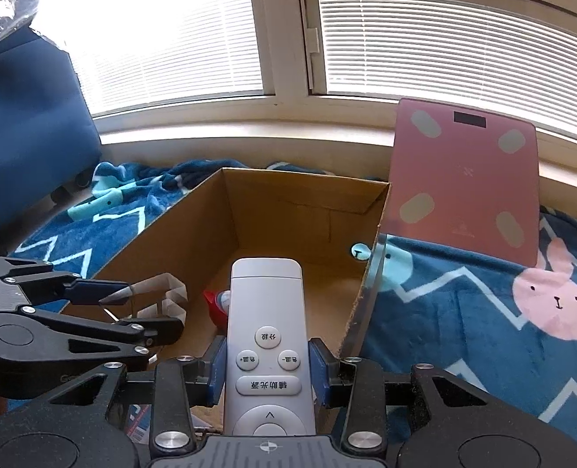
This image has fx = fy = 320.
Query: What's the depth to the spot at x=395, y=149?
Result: about 506mm
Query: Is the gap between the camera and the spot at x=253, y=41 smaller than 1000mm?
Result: yes
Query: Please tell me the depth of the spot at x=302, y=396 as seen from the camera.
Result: about 116mm
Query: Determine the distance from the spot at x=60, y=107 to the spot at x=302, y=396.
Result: about 831mm
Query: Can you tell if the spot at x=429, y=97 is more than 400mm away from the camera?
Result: yes
